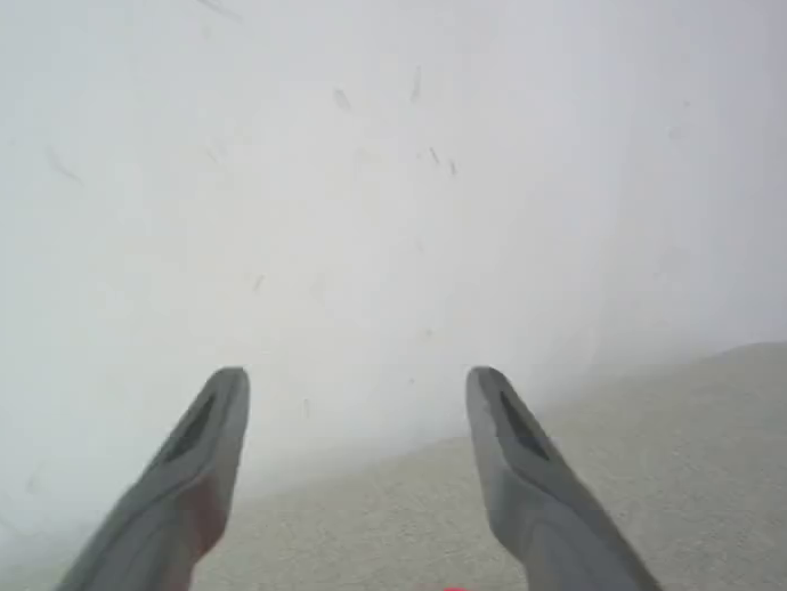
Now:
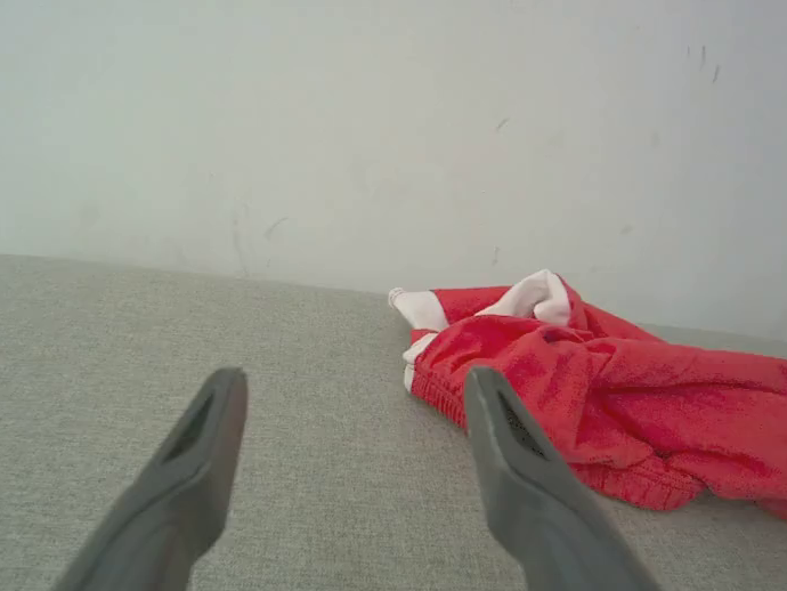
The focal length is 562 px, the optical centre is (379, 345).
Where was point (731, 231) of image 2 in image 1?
[527, 300]
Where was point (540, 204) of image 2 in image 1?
[331, 345]
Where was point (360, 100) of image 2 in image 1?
[81, 313]
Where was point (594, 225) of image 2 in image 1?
[396, 344]
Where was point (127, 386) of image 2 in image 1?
out of view
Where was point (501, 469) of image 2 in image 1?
on the gripper
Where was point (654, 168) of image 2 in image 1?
[432, 272]
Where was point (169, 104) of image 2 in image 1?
out of view
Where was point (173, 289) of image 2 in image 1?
out of view
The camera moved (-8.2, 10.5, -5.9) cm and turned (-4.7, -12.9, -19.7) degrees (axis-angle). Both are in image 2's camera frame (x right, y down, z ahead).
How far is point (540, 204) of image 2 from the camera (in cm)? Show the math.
Same point in image 1: (331, 345)
Lens distortion: small
With the camera's turn undone = (331, 345) rotated by (4.7, 12.9, 19.7) degrees = (467, 305)
Disparity in y = 305 - 204 = 101 px
Pixels from centre = 305 - 345 = -40 px
Depth = (focal length · move down - pixels from centre · move ahead) / disparity = (562 · 10.5 - (-40) · (-5.9)) / 101 = (5901 - 236) / 101 = 5665 / 101 = 56.1 cm
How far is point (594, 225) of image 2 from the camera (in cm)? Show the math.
Same point in image 1: (396, 344)
Lens distortion: small
With the camera's turn undone = (396, 344) rotated by (4.7, 12.9, 19.7) degrees = (531, 326)
Disparity in y = 326 - 225 = 101 px
Pixels from centre = 326 - 345 = -19 px
Depth = (focal length · move down - pixels from centre · move ahead) / disparity = (562 · 10.5 - (-19) · (-5.9)) / 101 = (5901 - 112.1) / 101 = 5788.9 / 101 = 57.3 cm
